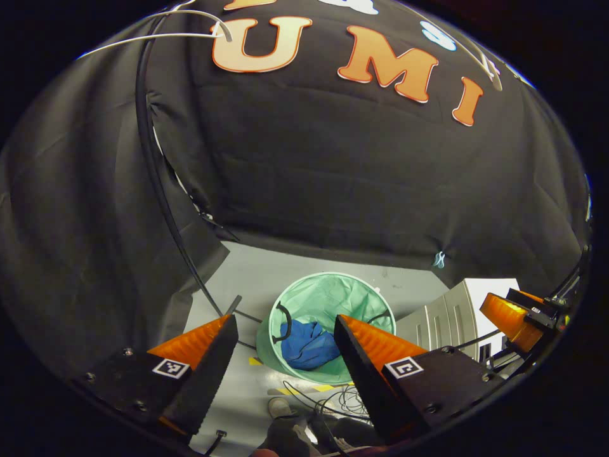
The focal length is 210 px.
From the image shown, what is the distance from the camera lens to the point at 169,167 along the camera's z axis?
0.616 metres

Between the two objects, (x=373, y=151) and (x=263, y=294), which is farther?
(x=263, y=294)

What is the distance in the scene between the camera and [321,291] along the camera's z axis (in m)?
0.698

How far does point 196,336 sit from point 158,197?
25.6 cm

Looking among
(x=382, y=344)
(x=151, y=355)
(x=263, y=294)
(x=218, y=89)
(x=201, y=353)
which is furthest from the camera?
(x=263, y=294)

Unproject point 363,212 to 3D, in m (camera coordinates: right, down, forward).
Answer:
(0.275, -0.086, 0.916)

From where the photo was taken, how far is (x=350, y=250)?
1.162m

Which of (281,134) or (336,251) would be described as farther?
(336,251)

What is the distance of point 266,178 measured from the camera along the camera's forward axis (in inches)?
31.21

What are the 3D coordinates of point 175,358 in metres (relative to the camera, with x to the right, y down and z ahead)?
(-0.072, 0.086, 0.075)

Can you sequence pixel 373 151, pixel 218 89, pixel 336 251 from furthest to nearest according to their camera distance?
pixel 336 251, pixel 373 151, pixel 218 89

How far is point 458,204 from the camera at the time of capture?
822 millimetres

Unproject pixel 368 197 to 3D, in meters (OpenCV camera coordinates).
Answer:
(0.279, -0.155, 0.843)

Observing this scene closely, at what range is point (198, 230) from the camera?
0.867 metres

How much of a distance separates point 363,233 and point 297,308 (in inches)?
22.32

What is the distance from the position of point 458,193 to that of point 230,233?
1233 millimetres

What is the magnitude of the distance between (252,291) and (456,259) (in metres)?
1.369

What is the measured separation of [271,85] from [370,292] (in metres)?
0.815

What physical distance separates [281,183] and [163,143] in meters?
0.507

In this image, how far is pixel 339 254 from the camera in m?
1.186

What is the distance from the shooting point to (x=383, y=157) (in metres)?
0.687

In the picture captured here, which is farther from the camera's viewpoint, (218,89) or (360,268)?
(360,268)

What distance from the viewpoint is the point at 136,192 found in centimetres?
50.5
